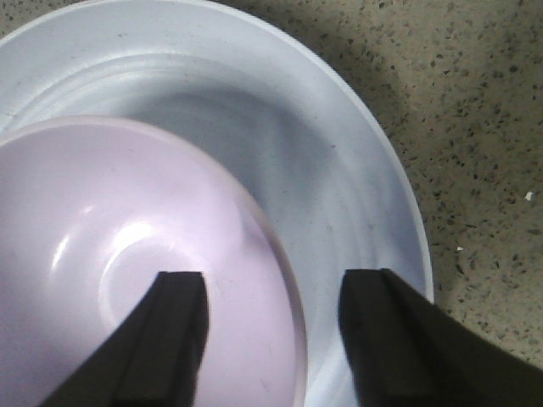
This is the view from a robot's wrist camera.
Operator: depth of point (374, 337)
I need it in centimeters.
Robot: 8.0 centimeters
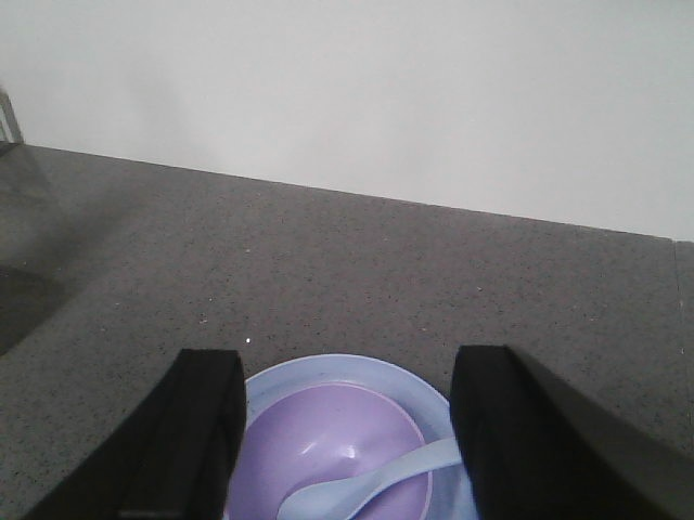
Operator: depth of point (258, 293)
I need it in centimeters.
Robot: 57.4 centimeters
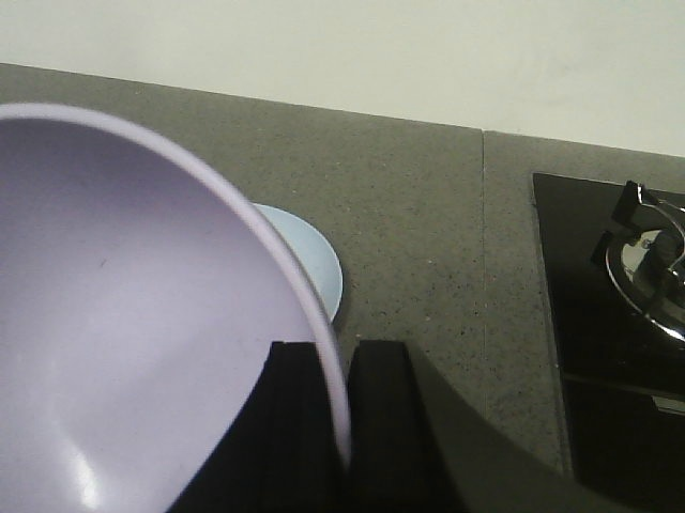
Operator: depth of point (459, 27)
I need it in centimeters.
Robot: 67.1 centimeters
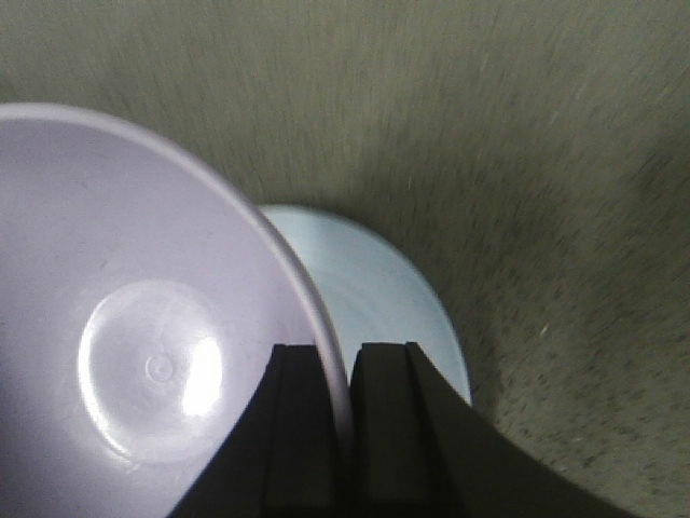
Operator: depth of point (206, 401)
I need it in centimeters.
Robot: 15.4 centimeters
